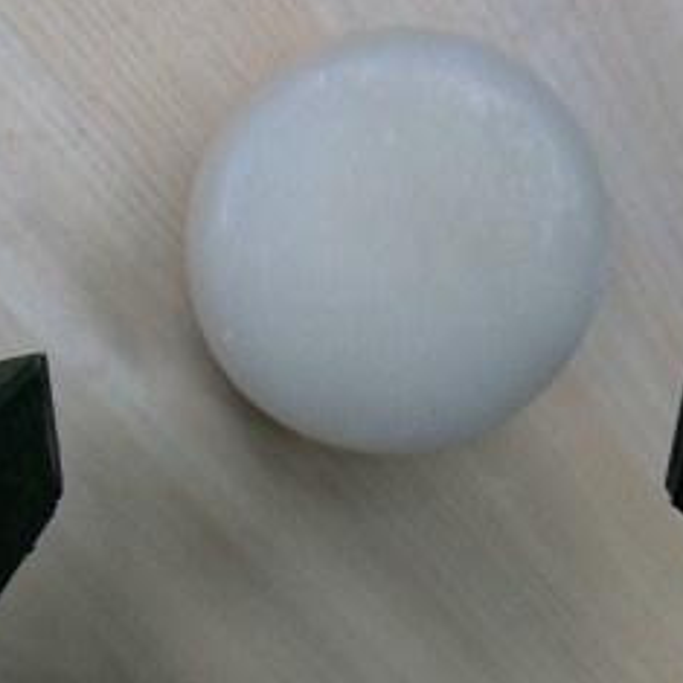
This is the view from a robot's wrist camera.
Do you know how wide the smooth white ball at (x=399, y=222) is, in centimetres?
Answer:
6.4
